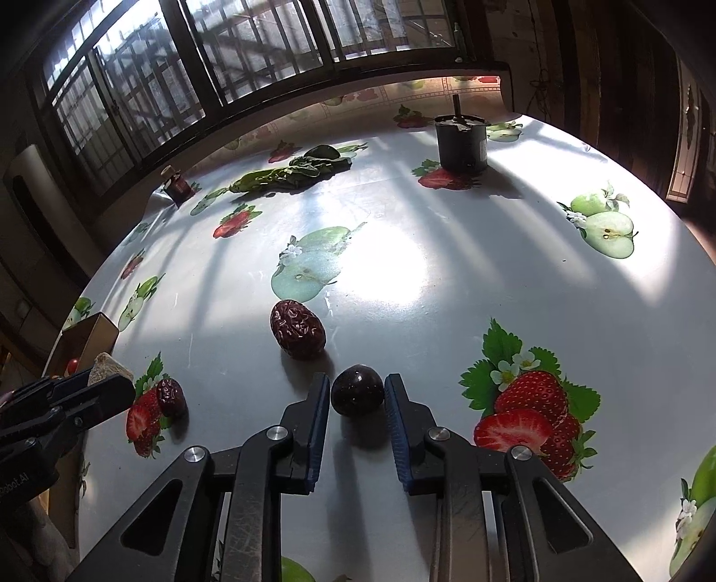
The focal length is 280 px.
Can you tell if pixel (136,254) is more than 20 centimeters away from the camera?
yes
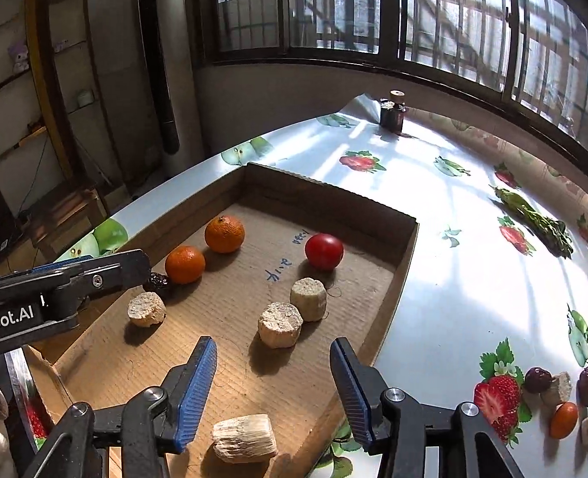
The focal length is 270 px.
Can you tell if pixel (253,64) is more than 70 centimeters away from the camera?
yes
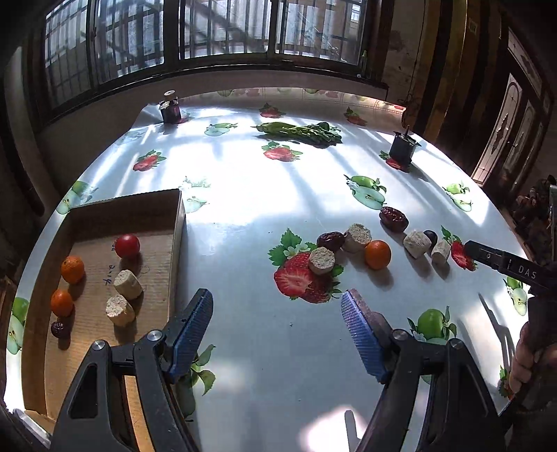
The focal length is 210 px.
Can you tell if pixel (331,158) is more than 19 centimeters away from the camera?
yes
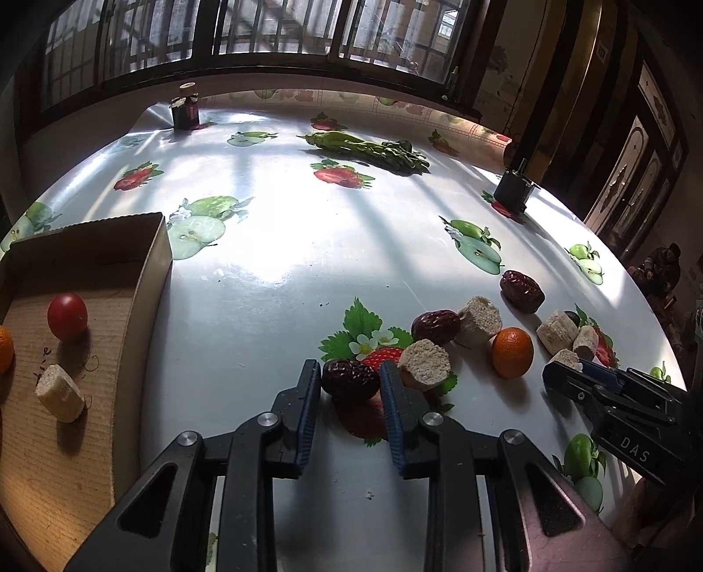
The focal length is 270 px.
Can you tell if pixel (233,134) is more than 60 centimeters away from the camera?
no
